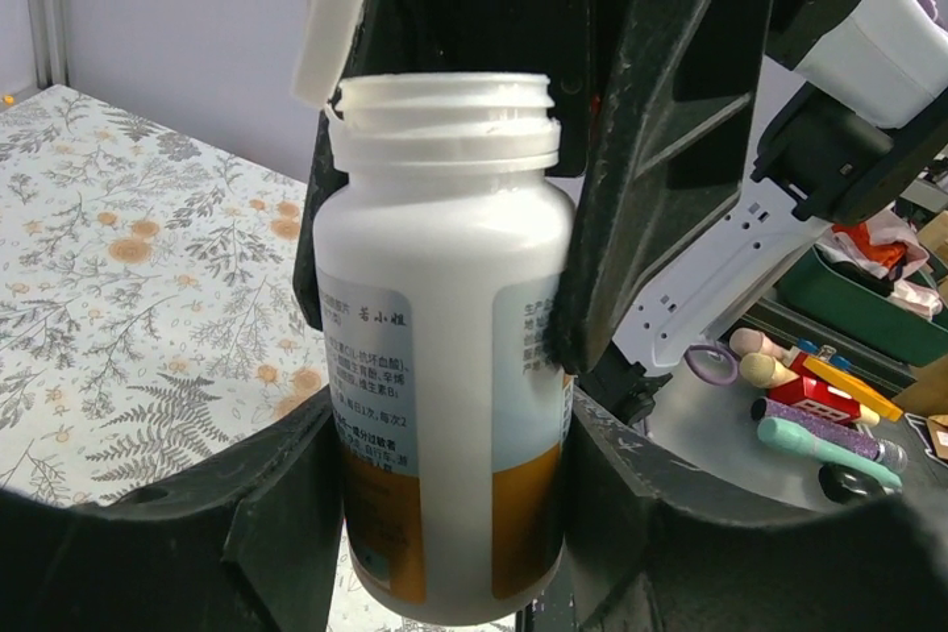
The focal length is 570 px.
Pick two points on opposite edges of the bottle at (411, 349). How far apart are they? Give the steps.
True size ≈ 3.8 cm
Edge pixels: (327, 349), (545, 349)
Apparent size = 545 - 327 = 218 px
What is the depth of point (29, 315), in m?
0.506
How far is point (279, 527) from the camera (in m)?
0.086
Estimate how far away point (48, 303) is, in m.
0.521
